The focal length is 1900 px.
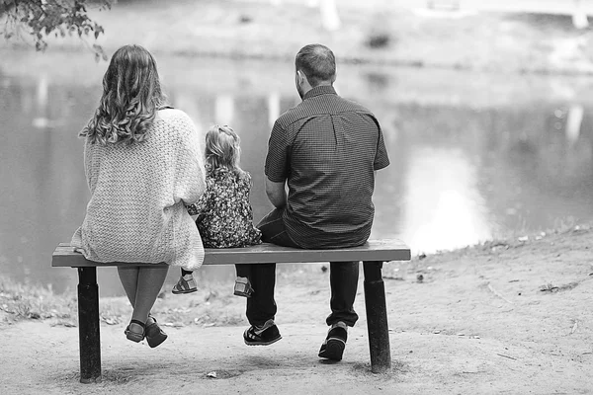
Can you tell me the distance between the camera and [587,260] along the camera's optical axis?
43.1 feet

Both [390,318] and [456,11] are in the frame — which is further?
[456,11]

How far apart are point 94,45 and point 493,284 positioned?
11.5 feet

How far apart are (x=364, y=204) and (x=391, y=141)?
25755 mm

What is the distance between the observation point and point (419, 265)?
50.3 ft

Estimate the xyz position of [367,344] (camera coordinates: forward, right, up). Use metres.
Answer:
(10.36, 0.38, -0.80)

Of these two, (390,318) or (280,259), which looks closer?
(280,259)

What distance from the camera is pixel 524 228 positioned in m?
20.7

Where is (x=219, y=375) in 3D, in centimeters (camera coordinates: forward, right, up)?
(864, -35, -81)

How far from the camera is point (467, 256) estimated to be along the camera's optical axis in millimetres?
15359

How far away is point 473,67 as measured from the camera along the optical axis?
62.9 metres

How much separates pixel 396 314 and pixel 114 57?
4755 millimetres

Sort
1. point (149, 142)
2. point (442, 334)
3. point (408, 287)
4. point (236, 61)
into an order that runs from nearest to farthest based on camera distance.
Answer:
point (149, 142) → point (442, 334) → point (408, 287) → point (236, 61)

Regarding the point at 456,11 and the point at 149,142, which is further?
the point at 456,11

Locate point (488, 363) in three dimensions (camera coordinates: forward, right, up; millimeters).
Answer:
(8883, 897, -777)

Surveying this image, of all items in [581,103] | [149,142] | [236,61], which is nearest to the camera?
[149,142]

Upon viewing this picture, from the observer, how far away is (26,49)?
57.2m

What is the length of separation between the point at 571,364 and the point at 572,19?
61.0m

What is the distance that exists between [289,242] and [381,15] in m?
58.1

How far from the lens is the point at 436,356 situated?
9.15 meters

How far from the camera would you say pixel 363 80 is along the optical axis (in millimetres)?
52437

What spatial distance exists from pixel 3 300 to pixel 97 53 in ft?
10.4

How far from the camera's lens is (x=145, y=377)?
28.1 ft
